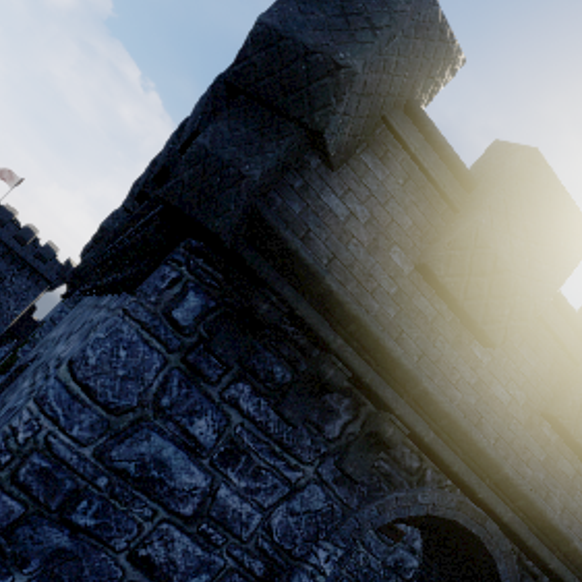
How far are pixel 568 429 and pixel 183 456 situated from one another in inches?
178

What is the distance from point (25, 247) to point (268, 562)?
233 ft

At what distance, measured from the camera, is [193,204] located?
6698 millimetres

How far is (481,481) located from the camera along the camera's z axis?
25.0ft

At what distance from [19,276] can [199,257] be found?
70929 millimetres

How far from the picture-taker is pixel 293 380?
7256 millimetres

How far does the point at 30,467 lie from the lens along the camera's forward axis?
21.0 feet

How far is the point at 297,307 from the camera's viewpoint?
22.4 ft

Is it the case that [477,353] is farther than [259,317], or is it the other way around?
[477,353]

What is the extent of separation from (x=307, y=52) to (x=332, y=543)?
517 cm

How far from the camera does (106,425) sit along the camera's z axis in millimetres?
6628

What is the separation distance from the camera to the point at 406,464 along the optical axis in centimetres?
770

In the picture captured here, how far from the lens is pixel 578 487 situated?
7.98m

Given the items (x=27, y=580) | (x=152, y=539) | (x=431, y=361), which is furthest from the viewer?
(x=431, y=361)

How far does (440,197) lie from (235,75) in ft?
8.05

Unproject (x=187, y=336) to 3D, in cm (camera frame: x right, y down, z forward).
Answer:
(-101, 49, 690)

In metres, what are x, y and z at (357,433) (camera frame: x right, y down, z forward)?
(0.79, 1.67, 7.49)

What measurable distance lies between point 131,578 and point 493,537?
14.6 feet

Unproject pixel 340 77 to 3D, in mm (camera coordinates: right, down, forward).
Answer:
(509, -1956, 6486)

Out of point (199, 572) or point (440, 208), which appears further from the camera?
point (440, 208)

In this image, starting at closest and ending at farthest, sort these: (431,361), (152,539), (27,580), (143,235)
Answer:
(27,580) < (152,539) < (431,361) < (143,235)

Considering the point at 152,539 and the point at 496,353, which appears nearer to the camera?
the point at 152,539

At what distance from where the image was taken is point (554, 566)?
7923 millimetres
